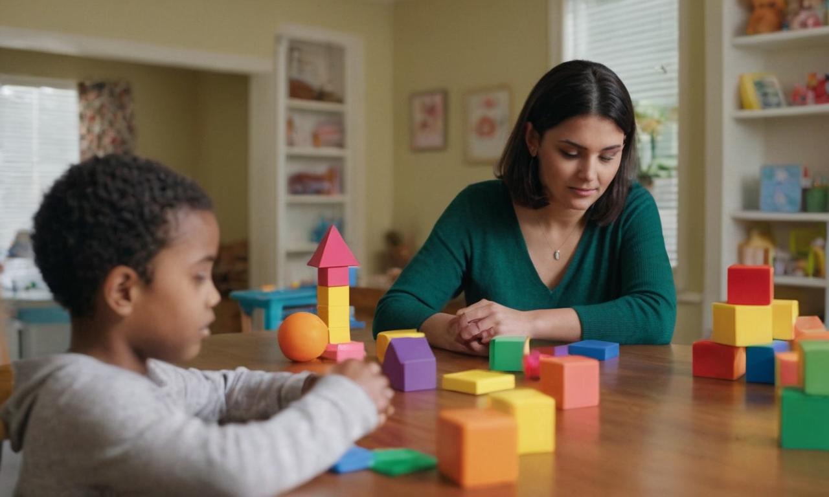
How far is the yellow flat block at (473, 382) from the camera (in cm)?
122.9
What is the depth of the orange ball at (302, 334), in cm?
151.7
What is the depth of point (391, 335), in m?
1.48
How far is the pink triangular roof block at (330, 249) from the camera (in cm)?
160.0
